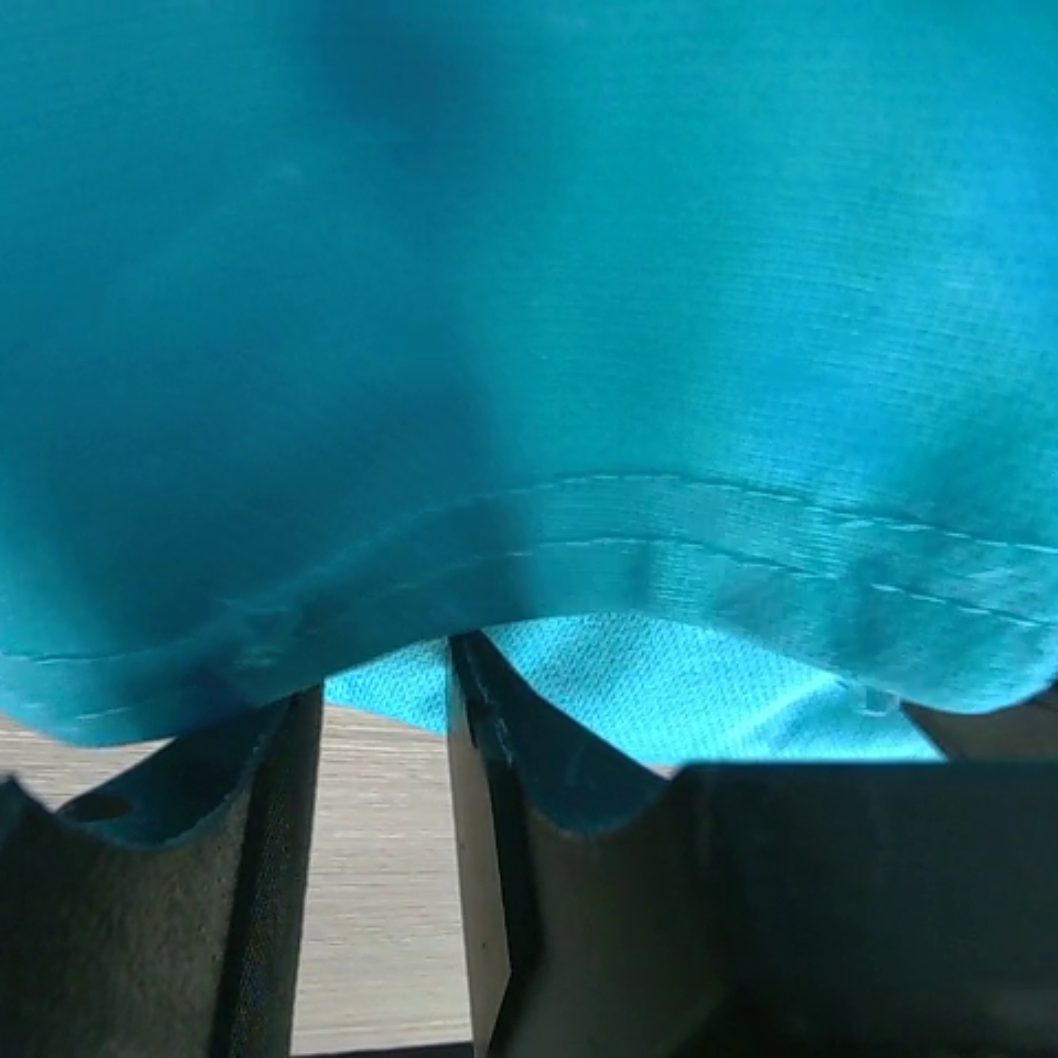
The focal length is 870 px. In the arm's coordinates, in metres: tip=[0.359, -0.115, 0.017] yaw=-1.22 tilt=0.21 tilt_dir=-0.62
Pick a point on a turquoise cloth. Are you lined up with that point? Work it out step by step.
Turquoise cloth: at (247, 351)
Going straight down, the gripper lands at: (390, 639)
Error right in the picture: about -0.017 m
Error up in the picture: about 0.062 m
Picture right, in the arm's axes = (cos(yaw), sin(yaw)) = (cos(-1.22), sin(-1.22)) = (0.344, -0.939)
Picture up, in the arm's axes = (-sin(yaw), cos(yaw)) = (0.939, 0.344)
Move = error right * picture right + error up * picture up = -0.017 * (0.344, -0.939) + 0.062 * (0.939, 0.344) = (0.052, 0.037) m
Target = tip + move = (0.359, -0.115) + (0.052, 0.037) = (0.411, -0.078) m
Length of the move = sqrt(0.052^2 + 0.037^2) = 0.064 m
Lined up (within 0.02 m)? 0.064 >= 0.02, so no
